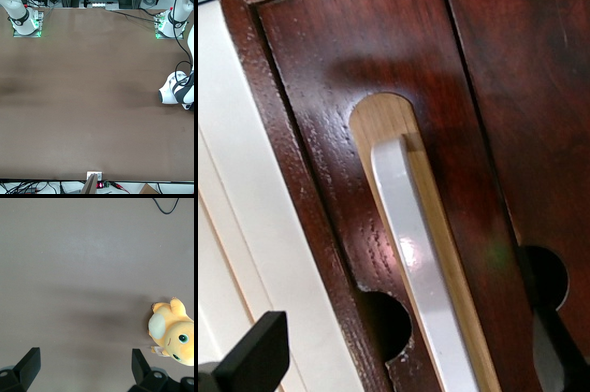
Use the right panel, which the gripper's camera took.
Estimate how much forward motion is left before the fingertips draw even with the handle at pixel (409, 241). 0.5 cm
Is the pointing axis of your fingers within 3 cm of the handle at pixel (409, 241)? yes
